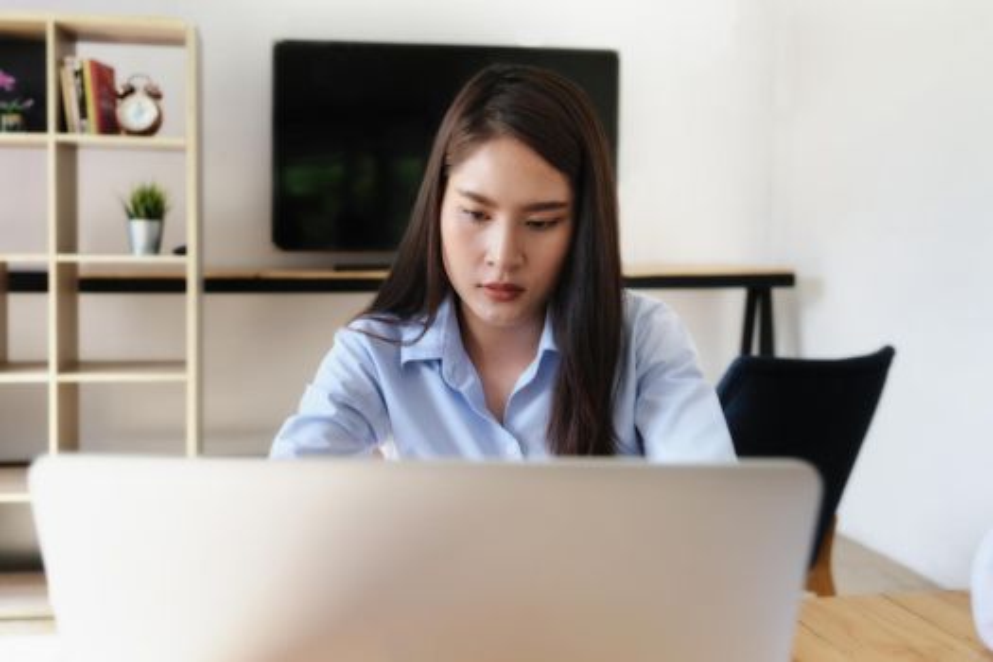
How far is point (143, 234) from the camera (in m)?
3.221
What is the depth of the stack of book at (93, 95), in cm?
305.3
